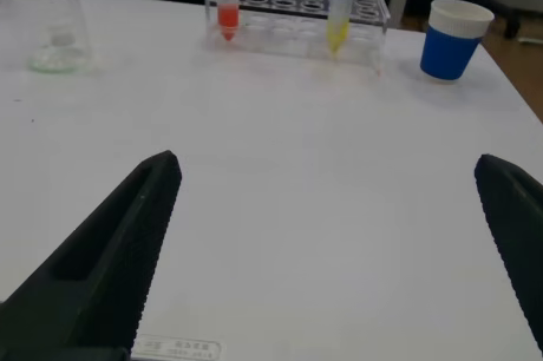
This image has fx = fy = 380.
1. Please check if the blue-and-white cup at 460,19's width goes beyond 2 in.
yes
2. Along whichever side is longest, how long is the blue-and-white cup at 460,19? Round it. Tell me briefly.
close to 4 in
